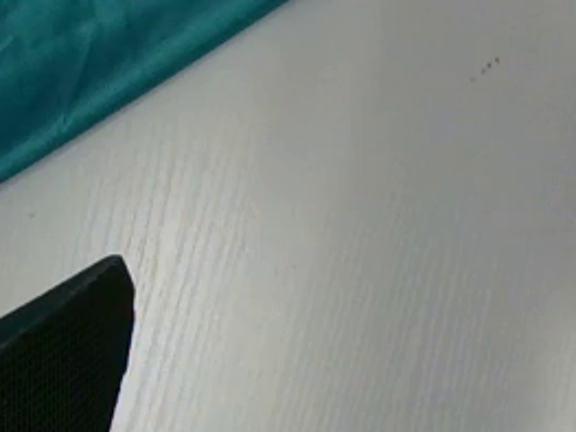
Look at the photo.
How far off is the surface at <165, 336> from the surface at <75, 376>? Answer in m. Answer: 0.244 meters
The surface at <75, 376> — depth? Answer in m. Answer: 0.126 meters
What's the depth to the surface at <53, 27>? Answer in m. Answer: 0.374 meters
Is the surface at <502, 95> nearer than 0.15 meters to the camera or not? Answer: no
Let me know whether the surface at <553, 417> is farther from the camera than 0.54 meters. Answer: no
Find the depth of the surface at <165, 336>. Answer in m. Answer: 0.368 meters
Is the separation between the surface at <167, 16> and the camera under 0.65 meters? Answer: yes
